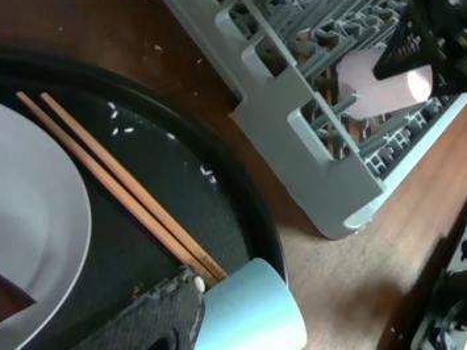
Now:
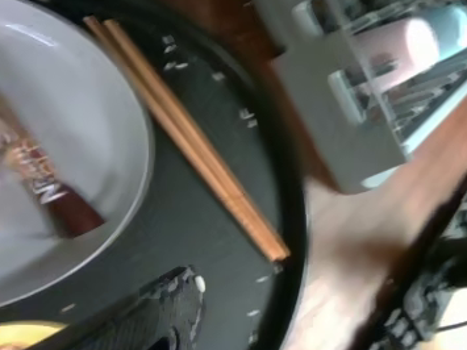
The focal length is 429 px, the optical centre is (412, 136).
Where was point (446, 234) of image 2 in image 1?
[451, 269]
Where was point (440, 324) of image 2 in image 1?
out of view
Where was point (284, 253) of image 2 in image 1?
hidden
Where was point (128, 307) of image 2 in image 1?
on the gripper
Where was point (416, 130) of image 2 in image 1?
[399, 164]
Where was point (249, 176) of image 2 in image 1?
[215, 235]
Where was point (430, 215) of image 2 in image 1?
[431, 250]
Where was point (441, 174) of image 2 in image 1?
[437, 206]
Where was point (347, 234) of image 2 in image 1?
[337, 284]
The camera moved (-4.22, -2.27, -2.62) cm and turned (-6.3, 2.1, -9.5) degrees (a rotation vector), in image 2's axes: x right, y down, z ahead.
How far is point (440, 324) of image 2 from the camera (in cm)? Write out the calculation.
In image 1: out of view, so can't triangulate
Estimated depth ~ 51.9 cm
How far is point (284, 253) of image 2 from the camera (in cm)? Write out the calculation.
In image 1: hidden, so can't triangulate
Estimated depth ~ 39.6 cm
